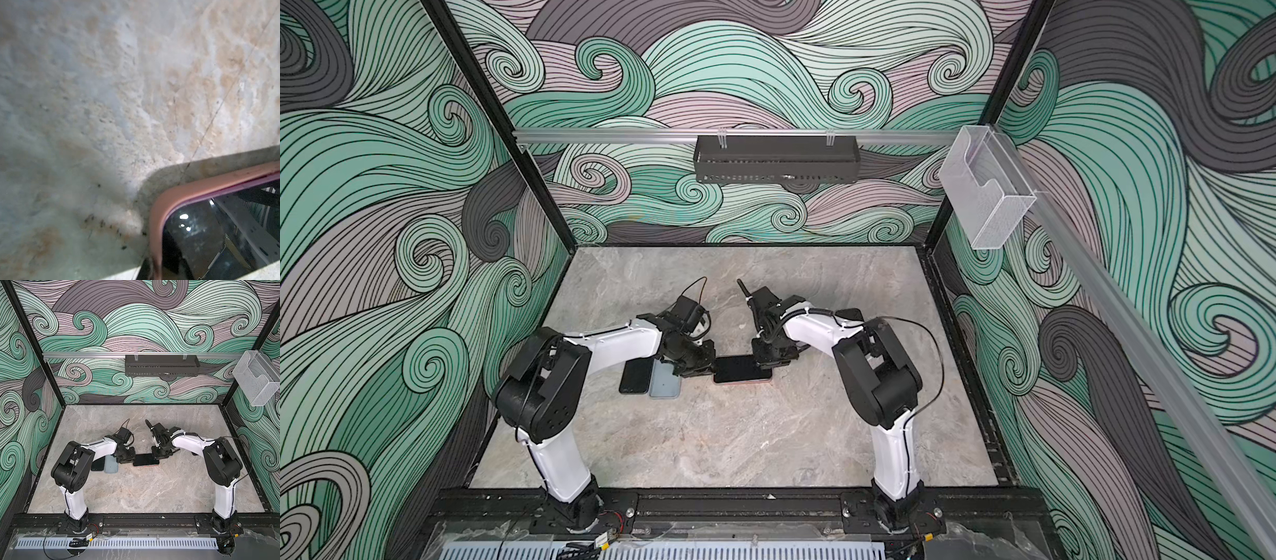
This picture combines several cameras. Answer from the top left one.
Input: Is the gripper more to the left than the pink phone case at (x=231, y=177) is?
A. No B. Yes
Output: B. Yes
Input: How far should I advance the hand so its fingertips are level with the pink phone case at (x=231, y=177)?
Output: 1.9 cm
